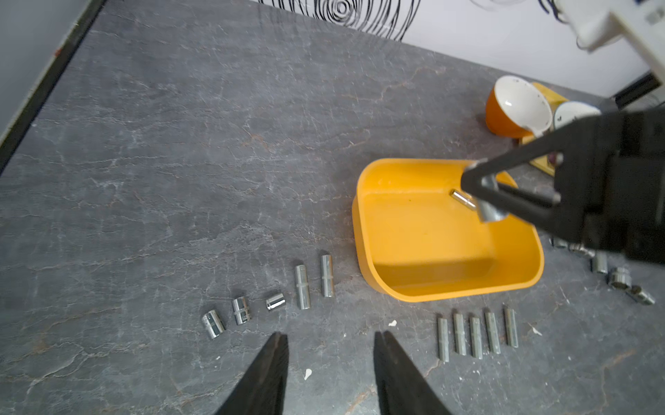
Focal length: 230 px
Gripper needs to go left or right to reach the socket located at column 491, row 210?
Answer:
right
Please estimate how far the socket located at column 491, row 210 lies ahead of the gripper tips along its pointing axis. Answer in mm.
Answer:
approximately 99 mm
